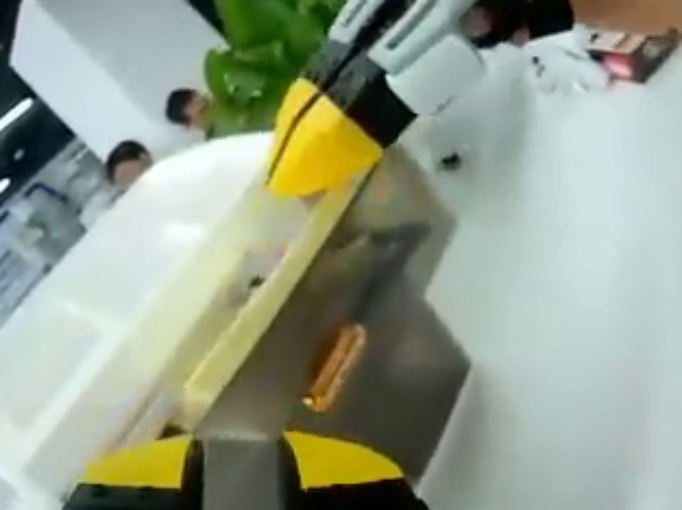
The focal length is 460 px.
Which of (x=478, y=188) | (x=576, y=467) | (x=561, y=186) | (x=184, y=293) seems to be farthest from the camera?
(x=478, y=188)

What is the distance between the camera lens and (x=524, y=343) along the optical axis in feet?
1.085

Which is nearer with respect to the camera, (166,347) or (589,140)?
(166,347)

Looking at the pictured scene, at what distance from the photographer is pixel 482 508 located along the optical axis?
25.2 cm

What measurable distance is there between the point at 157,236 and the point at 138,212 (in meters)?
0.055

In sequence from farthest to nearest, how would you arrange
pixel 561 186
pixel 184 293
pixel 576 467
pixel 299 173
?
pixel 561 186
pixel 576 467
pixel 184 293
pixel 299 173

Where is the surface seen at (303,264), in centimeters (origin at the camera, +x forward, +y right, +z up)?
(16.9, -1.3, -0.4)

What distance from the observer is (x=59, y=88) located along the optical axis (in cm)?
282.2

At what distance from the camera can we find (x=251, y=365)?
0.496ft

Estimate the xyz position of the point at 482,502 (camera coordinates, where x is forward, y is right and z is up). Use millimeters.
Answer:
(256, 98, -155)

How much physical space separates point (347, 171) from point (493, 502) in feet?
0.740

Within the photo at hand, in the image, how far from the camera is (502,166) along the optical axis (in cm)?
51.5

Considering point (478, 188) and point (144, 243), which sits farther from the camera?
point (478, 188)

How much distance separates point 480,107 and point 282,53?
329 millimetres

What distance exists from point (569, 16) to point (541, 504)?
0.827 feet

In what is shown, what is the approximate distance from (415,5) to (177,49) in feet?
10.529

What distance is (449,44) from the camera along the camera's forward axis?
0.448ft

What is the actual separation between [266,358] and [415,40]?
11.8cm

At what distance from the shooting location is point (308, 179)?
16.8cm

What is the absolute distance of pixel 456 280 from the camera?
1.435 feet

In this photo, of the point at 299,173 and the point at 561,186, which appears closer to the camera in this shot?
the point at 299,173

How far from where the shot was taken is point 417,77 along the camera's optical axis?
0.143 metres

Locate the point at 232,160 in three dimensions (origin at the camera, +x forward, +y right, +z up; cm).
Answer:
(26.3, -6.3, 5.6)
